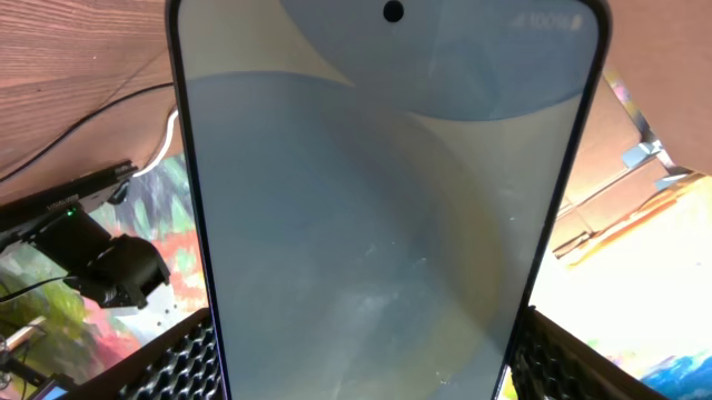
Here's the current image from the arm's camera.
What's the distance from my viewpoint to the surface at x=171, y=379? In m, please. approximately 0.074 metres
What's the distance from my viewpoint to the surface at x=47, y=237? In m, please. approximately 0.421 metres
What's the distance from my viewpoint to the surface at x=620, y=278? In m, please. approximately 0.999 metres
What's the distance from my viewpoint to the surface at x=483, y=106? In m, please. approximately 0.065 metres
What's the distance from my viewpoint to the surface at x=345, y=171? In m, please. approximately 0.071 metres
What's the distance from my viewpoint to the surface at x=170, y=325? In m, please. approximately 0.489 metres
